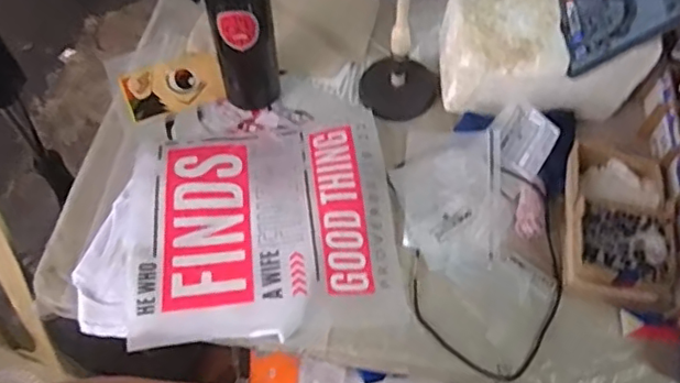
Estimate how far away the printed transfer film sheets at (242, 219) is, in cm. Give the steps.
Opposite edges: (110, 233), (394, 233)
Physical size ≈ 34.7 cm
Apparent size = 394 − 110 = 284 px
Focal length ≈ 630 px
Distance = focal length × physical size / apparent size = 630 × 34.7 / 284 = 77.0 cm
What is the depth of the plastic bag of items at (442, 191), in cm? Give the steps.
Opposite edges: (441, 134), (459, 264)
Physical size ≈ 16.6 cm
Apparent size = √((459 − 441)² + (264 − 134)²) = 131 px
Distance = focal length × physical size / apparent size = 630 × 16.6 / 131 = 79.8 cm
